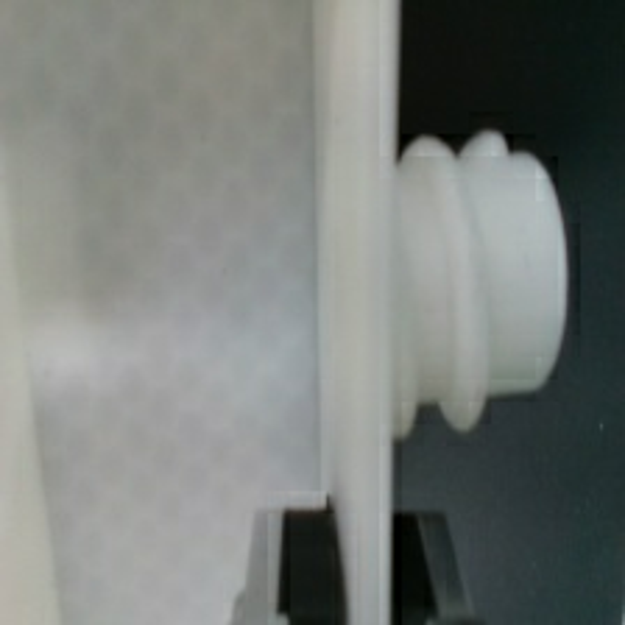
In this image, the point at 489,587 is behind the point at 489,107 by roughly 2.0 cm.
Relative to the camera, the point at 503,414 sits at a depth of 11.4 cm.
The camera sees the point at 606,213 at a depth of 10.9 cm.
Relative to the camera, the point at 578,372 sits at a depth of 11.5 cm.
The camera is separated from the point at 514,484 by 11.7 cm.
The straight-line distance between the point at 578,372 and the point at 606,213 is 2.4 cm.
